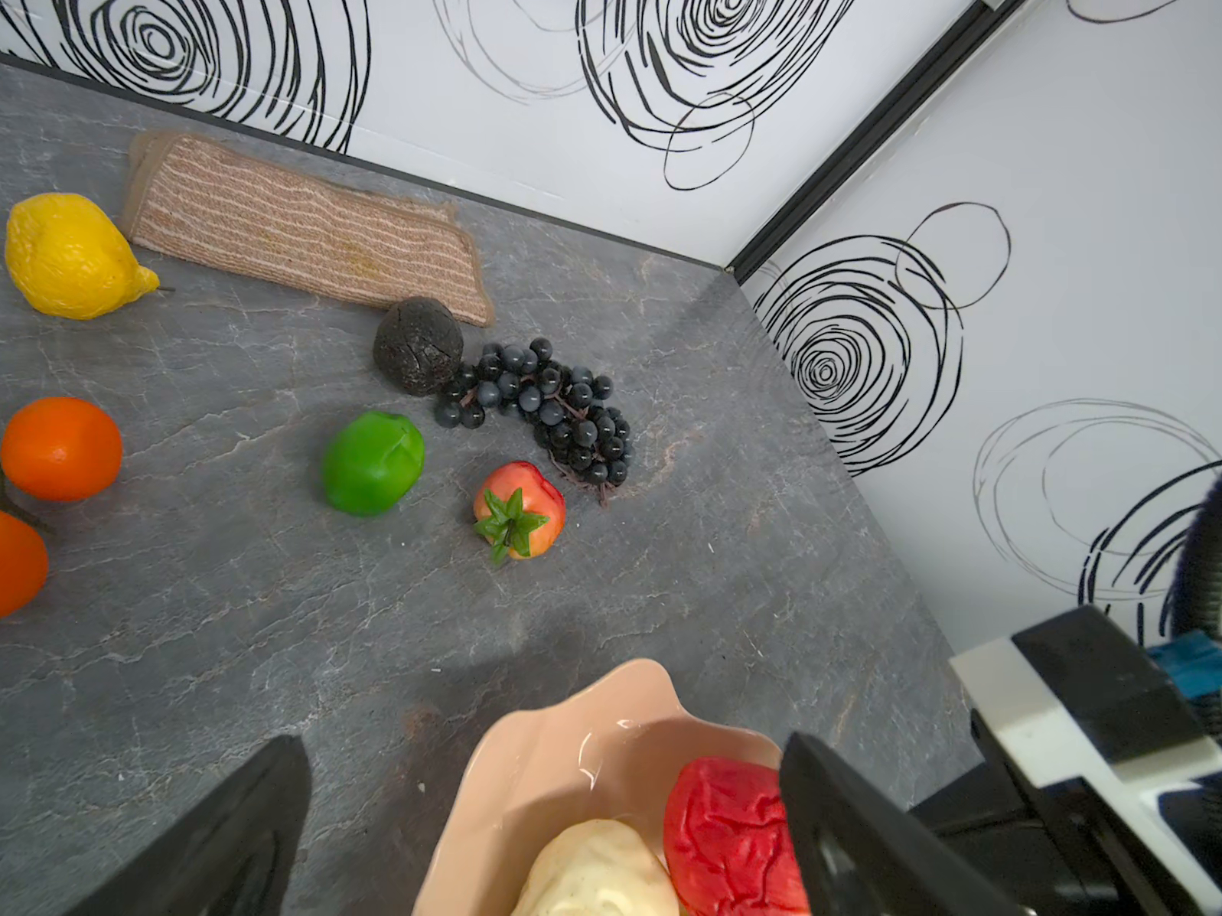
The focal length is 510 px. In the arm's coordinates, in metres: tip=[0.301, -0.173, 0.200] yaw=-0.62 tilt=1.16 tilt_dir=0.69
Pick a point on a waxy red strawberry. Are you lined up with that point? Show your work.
Waxy red strawberry: pixel (518, 511)
Going straight down, the gripper lands at: (328, 822)
Offset right in the picture ≈ 0.067 m
Offset up in the picture ≈ 0.146 m
Picture right, in the arm's axes = (cos(yaw), sin(yaw)) = (cos(-0.62), sin(-0.62)) = (0.814, -0.581)
Picture up, in the arm's axes = (-sin(yaw), cos(yaw)) = (0.581, 0.814)
Move = offset right · picture right + offset up · picture up = 0.067 · (0.814, -0.581) + 0.146 · (0.581, 0.814) = (0.139, 0.080) m
New position = tip + move = (0.301, -0.173) + (0.139, 0.080) = (0.440, -0.093) m
Distance to move = √(0.139² + 0.080²) = 0.160 m
Lined up (within 0.02 m)? 0.160 ≥ 0.02, so no
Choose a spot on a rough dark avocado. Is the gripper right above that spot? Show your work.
Rough dark avocado: pixel (418, 343)
Going straight down, the gripper lands at: (328, 822)
Offset right in the picture ≈ -0.008 m (measured in the arm's xy plane; from this camera angle, the point appears right of the landing spot)
Offset up in the picture ≈ 0.239 m
Picture right, in the arm's axes = (cos(yaw), sin(yaw)) = (cos(-0.62), sin(-0.62)) = (0.814, -0.581)
Picture up, in the arm's axes = (-sin(yaw), cos(yaw)) = (0.581, 0.814)
Move = offset right · picture right + offset up · picture up = -0.008 · (0.814, -0.581) + 0.239 · (0.581, 0.814) = (0.132, 0.199) m
New position = tip + move = (0.301, -0.173) + (0.132, 0.199) = (0.433, 0.026) m
Distance to move = √(0.132² + 0.199²) = 0.239 m
Lined up (within 0.02 m)? 0.239 ≥ 0.02, so no
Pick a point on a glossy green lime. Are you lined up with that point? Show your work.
Glossy green lime: pixel (373, 463)
Going straight down, the gripper lands at: (328, 822)
Offset right in the picture ≈ -0.018 m (measured in the arm's xy plane; from this camera angle, the point appears right of the landing spot)
Offset up in the picture ≈ 0.151 m
Picture right, in the arm's axes = (cos(yaw), sin(yaw)) = (cos(-0.62), sin(-0.62)) = (0.814, -0.581)
Picture up, in the arm's axes = (-sin(yaw), cos(yaw)) = (0.581, 0.814)
Move = offset right · picture right + offset up · picture up = -0.018 · (0.814, -0.581) + 0.151 · (0.581, 0.814) = (0.073, 0.133) m
New position = tip + move = (0.301, -0.173) + (0.073, 0.133) = (0.374, -0.040) m
Distance to move = √(0.073² + 0.133²) = 0.152 m
Lined up (within 0.02 m)? 0.152 ≥ 0.02, so no
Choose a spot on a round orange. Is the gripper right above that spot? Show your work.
Round orange: pixel (60, 450)
Going straight down, the gripper lands at: (328, 822)
Offset right in the picture ≈ -0.143 m
Offset up in the picture ≈ 0.121 m
Picture right, in the arm's axes = (cos(yaw), sin(yaw)) = (cos(-0.62), sin(-0.62)) = (0.814, -0.581)
Picture up, in the arm's axes = (-sin(yaw), cos(yaw)) = (0.581, 0.814)
Move = offset right · picture right + offset up · picture up = -0.143 · (0.814, -0.581) + 0.121 · (0.581, 0.814) = (-0.046, 0.182) m
New position = tip + move = (0.301, -0.173) + (-0.046, 0.182) = (0.255, 0.009) m
Distance to move = √((-0.046)² + 0.182²) = 0.188 m
Lined up (within 0.02 m)? 0.188 ≥ 0.02, so no
